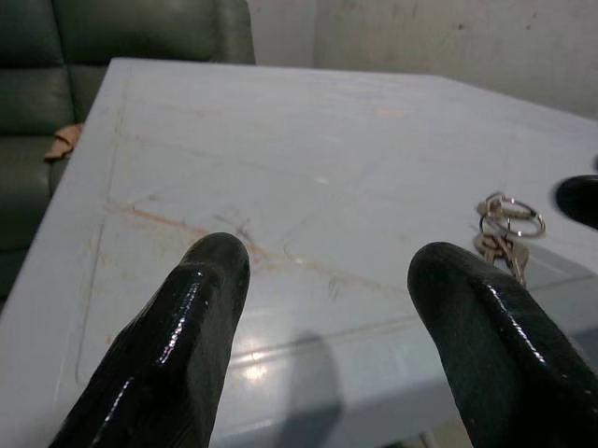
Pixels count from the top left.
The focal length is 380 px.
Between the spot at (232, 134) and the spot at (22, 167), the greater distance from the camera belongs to the spot at (22, 167).
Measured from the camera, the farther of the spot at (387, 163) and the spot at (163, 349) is the spot at (387, 163).
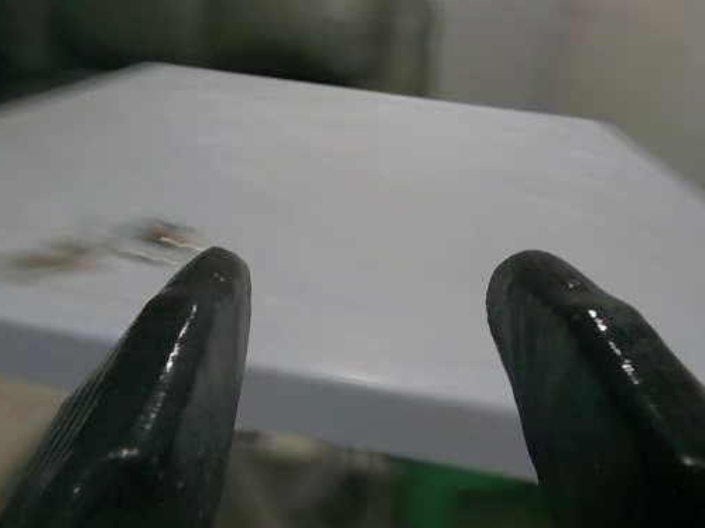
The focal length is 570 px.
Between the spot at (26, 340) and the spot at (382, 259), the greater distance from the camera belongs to the spot at (382, 259).
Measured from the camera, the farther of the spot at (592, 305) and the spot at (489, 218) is the spot at (489, 218).
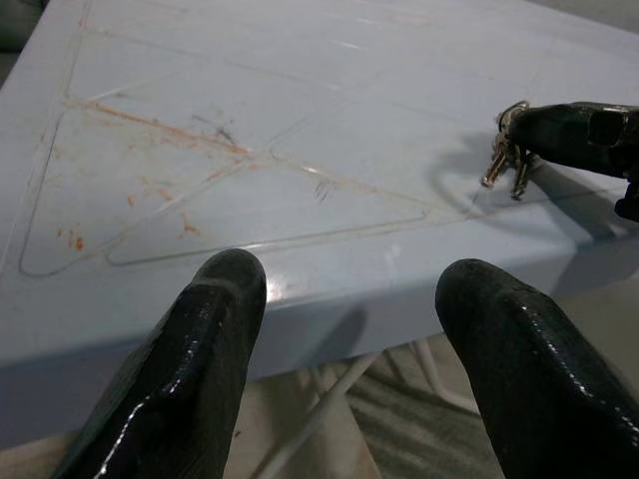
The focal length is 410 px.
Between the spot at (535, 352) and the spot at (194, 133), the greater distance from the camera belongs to the spot at (194, 133).
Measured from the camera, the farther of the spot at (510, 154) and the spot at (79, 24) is the spot at (79, 24).
